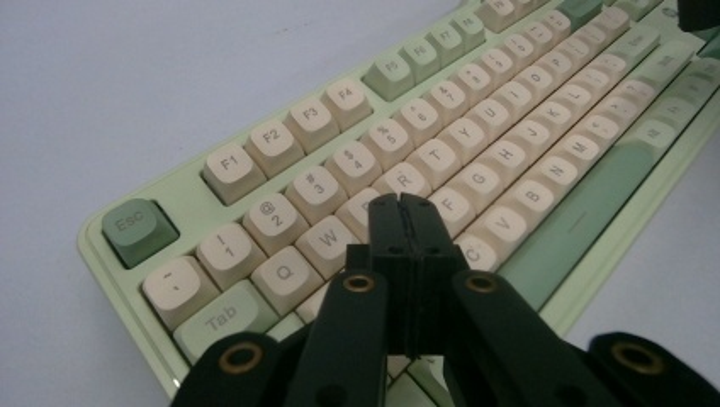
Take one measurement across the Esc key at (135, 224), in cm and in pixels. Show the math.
Real size ≈ 1.9 cm
Endpoints: (122, 205), (154, 253)
Size in the image = sqrt((154 - 122)^2 + (253 - 205)^2) = 58 px
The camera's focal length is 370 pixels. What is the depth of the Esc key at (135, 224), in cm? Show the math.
Distance = focal length * real size / size in the image = 370 * 1.9 / 58 = 12.1 cm
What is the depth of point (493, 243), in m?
0.131
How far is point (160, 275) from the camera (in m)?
0.114
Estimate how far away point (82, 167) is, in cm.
17.9
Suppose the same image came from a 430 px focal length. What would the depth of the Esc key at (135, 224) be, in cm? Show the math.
Distance = focal length * real size / size in the image = 430 * 1.9 / 58 = 14.1 cm
